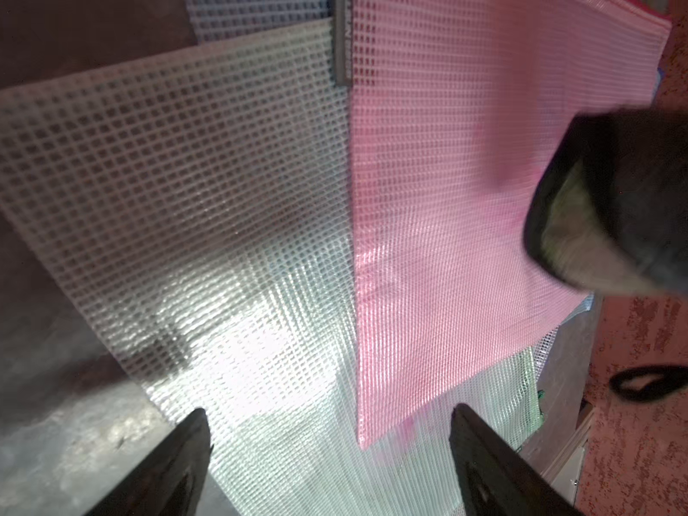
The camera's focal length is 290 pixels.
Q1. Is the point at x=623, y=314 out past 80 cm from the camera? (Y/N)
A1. N.

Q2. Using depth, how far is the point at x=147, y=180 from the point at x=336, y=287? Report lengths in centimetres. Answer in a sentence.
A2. The direct distance between the point at x=147, y=180 and the point at x=336, y=287 works out to 8.4 cm.

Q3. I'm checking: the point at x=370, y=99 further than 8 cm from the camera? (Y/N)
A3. Y.

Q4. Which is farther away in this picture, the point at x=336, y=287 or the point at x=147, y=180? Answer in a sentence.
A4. Ranking the point at x=336, y=287 and the point at x=147, y=180 by depth, the farther comes out as the point at x=336, y=287.

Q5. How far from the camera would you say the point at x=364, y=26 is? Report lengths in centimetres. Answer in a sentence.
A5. From the viewpoint of this photo, the point at x=364, y=26 is 11.3 cm away.

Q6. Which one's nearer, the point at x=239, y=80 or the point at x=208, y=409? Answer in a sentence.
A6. The nearer to the camera, of the point at x=239, y=80 and the point at x=208, y=409, is the point at x=239, y=80.

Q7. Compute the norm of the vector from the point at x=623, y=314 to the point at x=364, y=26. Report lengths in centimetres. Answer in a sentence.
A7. The real-world distance between the point at x=623, y=314 and the point at x=364, y=26 is approximately 54.7 cm.

